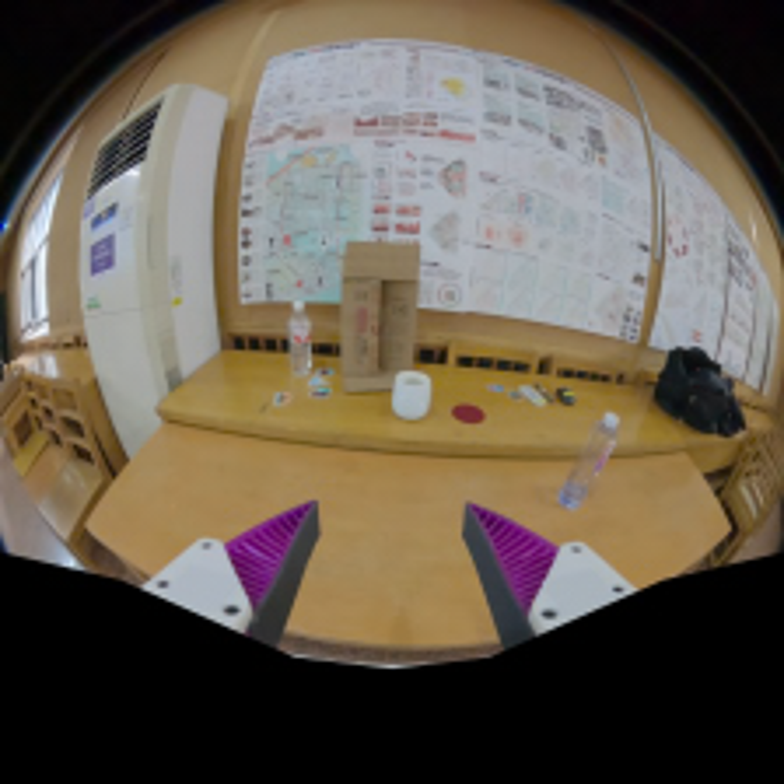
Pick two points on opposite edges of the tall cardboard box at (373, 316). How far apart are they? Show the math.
Actual span ≈ 21.8 cm
Edges: (341, 316), (414, 316)
Span in the image = 414 − 341 = 73 px
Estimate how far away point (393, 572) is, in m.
0.440
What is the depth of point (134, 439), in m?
0.714
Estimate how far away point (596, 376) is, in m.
1.126
